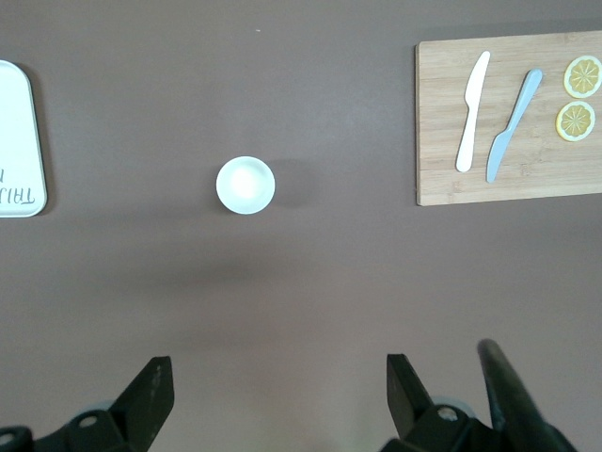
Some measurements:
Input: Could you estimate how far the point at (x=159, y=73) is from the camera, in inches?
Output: 20.6 in
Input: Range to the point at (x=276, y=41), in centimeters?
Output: 52.2 cm
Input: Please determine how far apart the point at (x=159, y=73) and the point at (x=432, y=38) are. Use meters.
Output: 0.401 m
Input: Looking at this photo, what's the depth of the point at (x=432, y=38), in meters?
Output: 0.530 m
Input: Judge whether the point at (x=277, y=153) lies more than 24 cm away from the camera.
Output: Yes
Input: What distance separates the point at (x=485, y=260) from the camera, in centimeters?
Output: 59.9 cm
